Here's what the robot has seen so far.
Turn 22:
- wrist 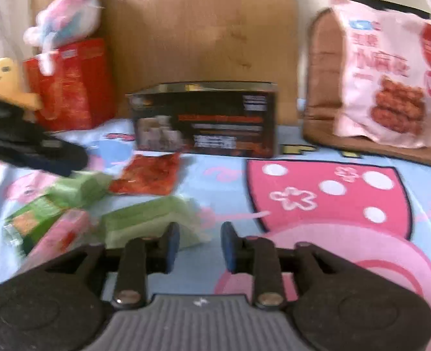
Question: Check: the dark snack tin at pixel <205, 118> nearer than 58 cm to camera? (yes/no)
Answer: yes

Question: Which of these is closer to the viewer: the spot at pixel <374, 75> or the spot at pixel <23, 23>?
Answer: the spot at pixel <374, 75>

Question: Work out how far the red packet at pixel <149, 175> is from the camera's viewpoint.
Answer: 25.5 cm

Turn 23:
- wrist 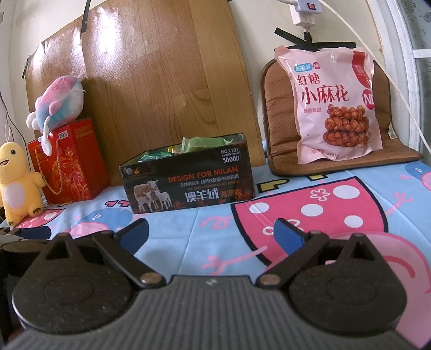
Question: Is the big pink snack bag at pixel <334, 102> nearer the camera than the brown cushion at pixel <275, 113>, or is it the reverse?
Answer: the big pink snack bag

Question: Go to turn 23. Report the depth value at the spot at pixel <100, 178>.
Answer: 46.8 cm

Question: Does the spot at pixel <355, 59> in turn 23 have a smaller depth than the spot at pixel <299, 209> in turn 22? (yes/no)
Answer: no

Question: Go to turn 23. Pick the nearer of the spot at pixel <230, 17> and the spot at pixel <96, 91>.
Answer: the spot at pixel <230, 17>

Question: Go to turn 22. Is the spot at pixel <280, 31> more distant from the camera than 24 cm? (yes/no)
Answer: yes

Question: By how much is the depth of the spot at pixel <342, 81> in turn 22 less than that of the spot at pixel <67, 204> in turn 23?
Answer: 9.3 cm

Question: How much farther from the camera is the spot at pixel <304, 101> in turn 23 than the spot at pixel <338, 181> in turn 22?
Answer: 8.2 cm

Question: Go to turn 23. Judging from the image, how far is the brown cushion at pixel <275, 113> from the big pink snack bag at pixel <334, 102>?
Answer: 13.9 cm

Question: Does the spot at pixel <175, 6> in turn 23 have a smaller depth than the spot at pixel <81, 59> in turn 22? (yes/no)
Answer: yes

